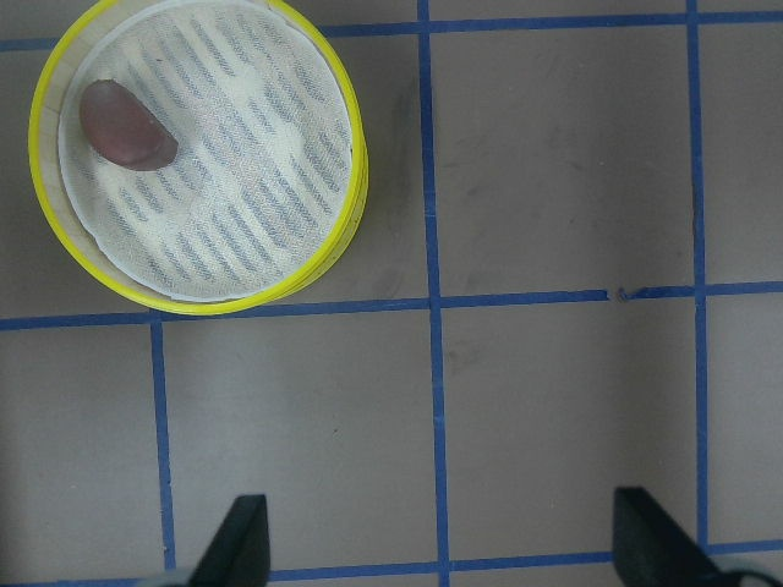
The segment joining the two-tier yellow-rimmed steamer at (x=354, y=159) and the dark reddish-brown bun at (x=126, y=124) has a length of 147 millimetres.
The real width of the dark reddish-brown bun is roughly 43 millimetres.
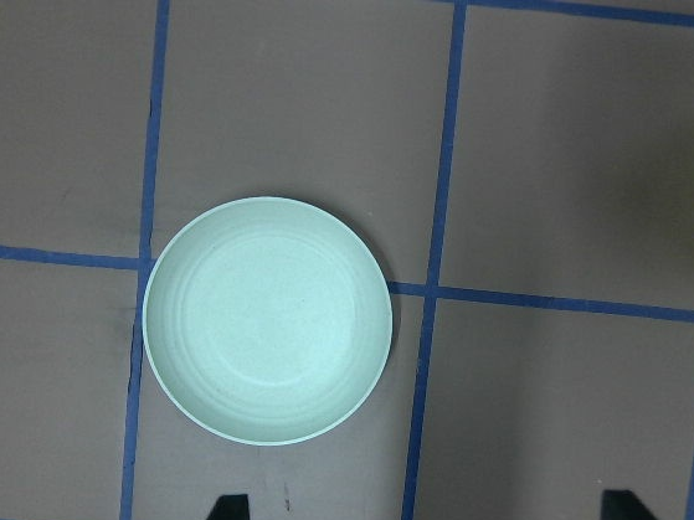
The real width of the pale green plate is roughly 201 millimetres.
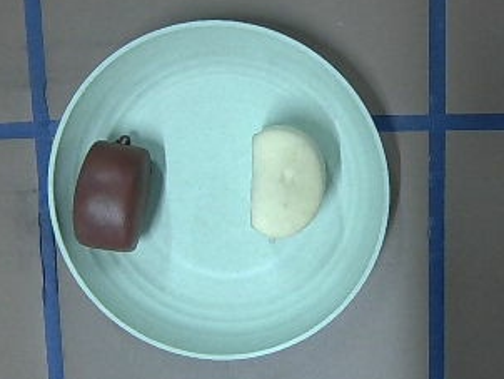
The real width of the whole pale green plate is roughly 202 millimetres.
